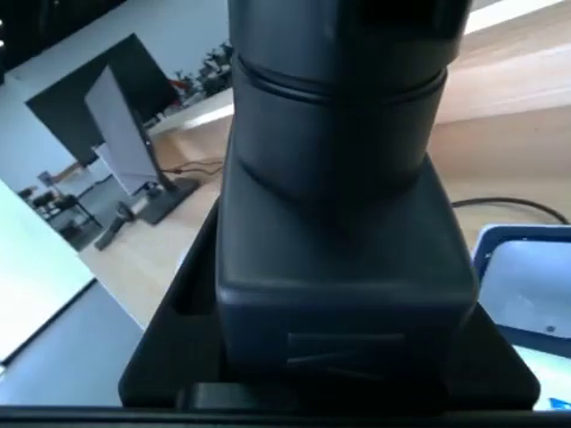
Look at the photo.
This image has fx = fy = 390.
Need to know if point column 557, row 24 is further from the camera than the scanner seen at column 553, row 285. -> Yes.
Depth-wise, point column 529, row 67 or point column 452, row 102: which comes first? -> point column 529, row 67
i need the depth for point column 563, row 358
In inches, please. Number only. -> 8.2
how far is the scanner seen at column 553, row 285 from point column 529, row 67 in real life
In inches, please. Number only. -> 13.0
